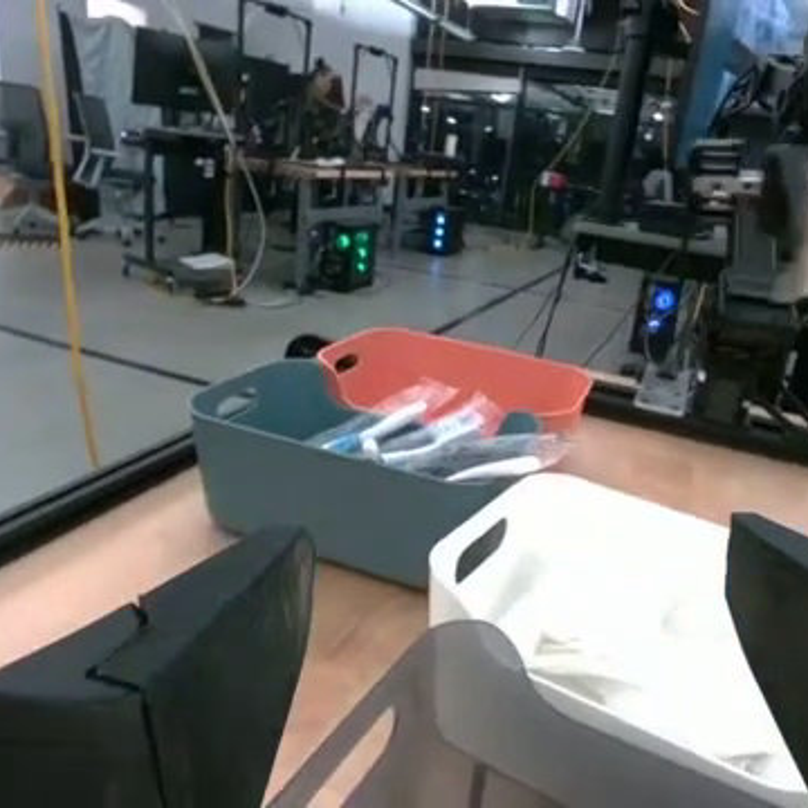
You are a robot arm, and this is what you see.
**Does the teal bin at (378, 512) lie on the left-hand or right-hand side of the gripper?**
left

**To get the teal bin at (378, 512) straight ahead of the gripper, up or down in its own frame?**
down

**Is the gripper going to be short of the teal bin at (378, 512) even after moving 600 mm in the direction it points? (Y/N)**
N

